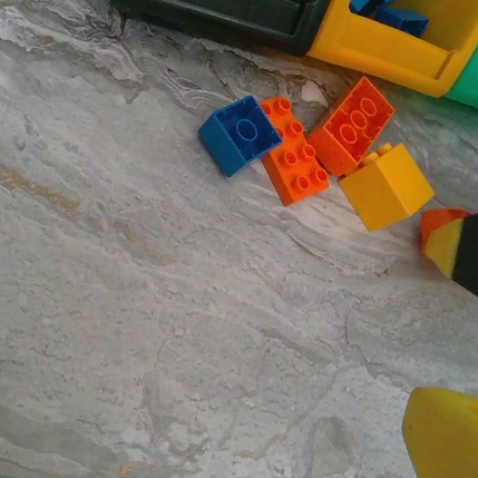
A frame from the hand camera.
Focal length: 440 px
### To reach the yellow-orange bin at (427, 64), how far do I go left or right, up or down, forward or back? Measure in cm.
right: 16.1; up: 5.8; forward: 24.6

### How far apart sideways are the gripper tips and the blue square brick at (239, 133), and in what direction? Measure in cm.
right: 2.8

### Still short of the blue square brick at (239, 133) after the jaws advance 9 centimeters straight ahead? True or false?
True.

